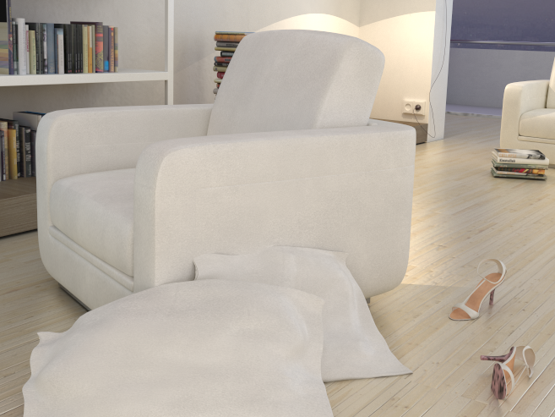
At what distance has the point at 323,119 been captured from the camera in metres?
2.19

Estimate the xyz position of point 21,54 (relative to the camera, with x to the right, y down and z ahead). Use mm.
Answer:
(-1131, -680, 3319)

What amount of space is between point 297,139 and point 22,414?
925 millimetres

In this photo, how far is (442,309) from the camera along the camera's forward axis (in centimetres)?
239

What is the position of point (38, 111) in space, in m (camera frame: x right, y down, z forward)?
(-1.24, -0.51, 3.92)

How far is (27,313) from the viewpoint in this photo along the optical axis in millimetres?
2272

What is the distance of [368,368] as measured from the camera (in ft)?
6.27

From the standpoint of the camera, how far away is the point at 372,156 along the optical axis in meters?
2.13

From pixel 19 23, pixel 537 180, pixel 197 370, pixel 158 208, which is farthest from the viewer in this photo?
pixel 537 180

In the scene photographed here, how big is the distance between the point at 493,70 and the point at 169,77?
21.5 feet

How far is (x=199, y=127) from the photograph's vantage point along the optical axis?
2677mm

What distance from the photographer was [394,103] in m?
6.39

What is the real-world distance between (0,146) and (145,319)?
6.37ft

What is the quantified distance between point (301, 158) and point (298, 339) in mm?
495

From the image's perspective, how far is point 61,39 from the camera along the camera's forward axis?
3464 mm

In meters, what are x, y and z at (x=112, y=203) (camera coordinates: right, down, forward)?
(-0.45, -0.01, 2.05)

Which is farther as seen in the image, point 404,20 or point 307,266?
point 404,20

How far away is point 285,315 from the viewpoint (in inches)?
69.3

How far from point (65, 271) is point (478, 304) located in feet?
4.25

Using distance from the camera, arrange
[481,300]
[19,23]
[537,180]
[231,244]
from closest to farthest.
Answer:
[231,244], [481,300], [19,23], [537,180]

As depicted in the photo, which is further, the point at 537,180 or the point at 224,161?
the point at 537,180

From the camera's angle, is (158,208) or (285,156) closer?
(158,208)

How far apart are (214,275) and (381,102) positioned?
4.83 metres
